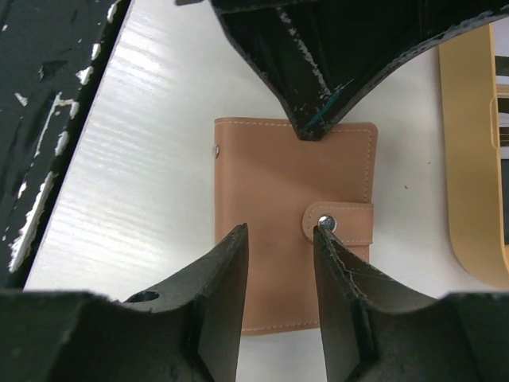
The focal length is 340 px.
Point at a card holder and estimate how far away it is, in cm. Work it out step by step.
Position in the image: (291, 182)
Opposite edges: (287, 331), (296, 137)
Apparent size = sqrt((296 - 287)^2 + (331 - 137)^2) = 194 px
Real size: about 9.4 cm
Depth = focal length * real size / apparent size = 340 * 9.4 / 194 = 16.5 cm
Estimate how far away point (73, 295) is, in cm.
3.4
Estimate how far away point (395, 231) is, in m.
0.200
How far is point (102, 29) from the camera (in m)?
0.163
